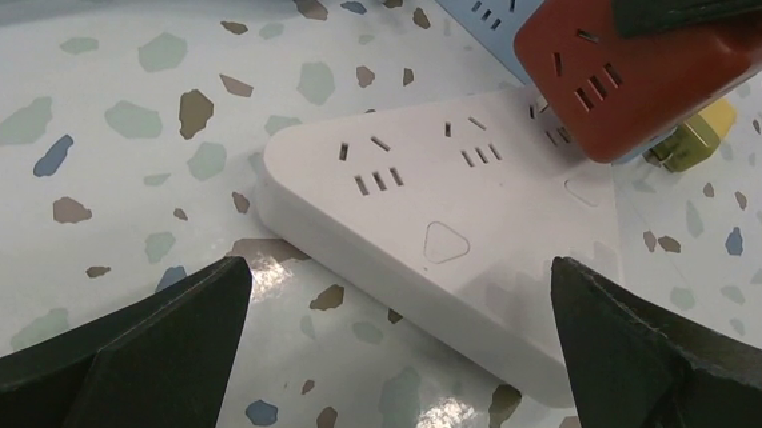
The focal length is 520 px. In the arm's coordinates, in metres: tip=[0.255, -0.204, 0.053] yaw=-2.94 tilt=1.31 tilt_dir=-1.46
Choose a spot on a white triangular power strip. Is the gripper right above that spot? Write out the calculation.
White triangular power strip: at (446, 246)
Going straight down, the gripper lands at: (378, 286)
Offset right in the picture ≈ 0.018 m
Offset up in the picture ≈ 0.013 m
Picture right, in the arm's axes = (cos(yaw), sin(yaw)) = (cos(-2.94), sin(-2.94)) = (-0.980, -0.200)
Picture up, in the arm's axes = (-sin(yaw), cos(yaw)) = (0.200, -0.980)
Move = offset right × picture right + offset up × picture up = 0.018 × (-0.980, -0.200) + 0.013 × (0.200, -0.980) = (-0.015, -0.016) m
Target = tip + move = (0.255, -0.204) + (-0.015, -0.016) = (0.240, -0.220) m
Distance to move = √((-0.015)² + (-0.016)²) = 0.022 m
Lined up (within 0.02 m)? 0.022 ≥ 0.02, so no
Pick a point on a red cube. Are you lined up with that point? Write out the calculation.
Red cube: at (646, 64)
Going straight down, the gripper lands at: (378, 286)
Offset right in the picture ≈ 0.057 m
Offset up in the picture ≈ 0.052 m
Picture right, in the arm's axes = (cos(yaw), sin(yaw)) = (cos(-2.94), sin(-2.94)) = (-0.980, -0.200)
Picture up, in the arm's axes = (-sin(yaw), cos(yaw)) = (0.200, -0.980)
Move = offset right × picture right + offset up × picture up = 0.057 × (-0.980, -0.200) + 0.052 × (0.200, -0.980) = (-0.045, -0.062) m
Target = tip + move = (0.255, -0.204) + (-0.045, -0.062) = (0.210, -0.266) m
Distance to move = √((-0.045)² + (-0.062)²) = 0.077 m
Lined up (within 0.02 m)? 0.077 ≥ 0.02, so no
